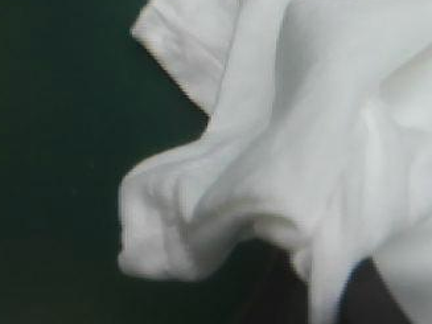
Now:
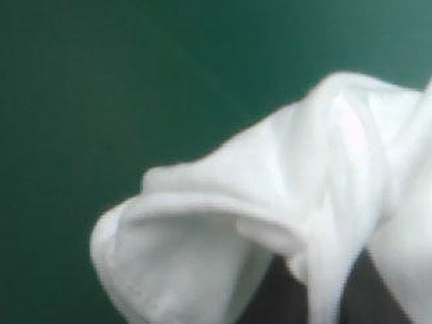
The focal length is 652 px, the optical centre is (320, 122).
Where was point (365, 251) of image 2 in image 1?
moved
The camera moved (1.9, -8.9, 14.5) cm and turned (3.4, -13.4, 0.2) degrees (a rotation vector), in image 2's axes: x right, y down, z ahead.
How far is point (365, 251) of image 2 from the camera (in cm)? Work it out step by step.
In image 1: it moved, so can't triangulate
Depth by eye ≈ 11.3 cm
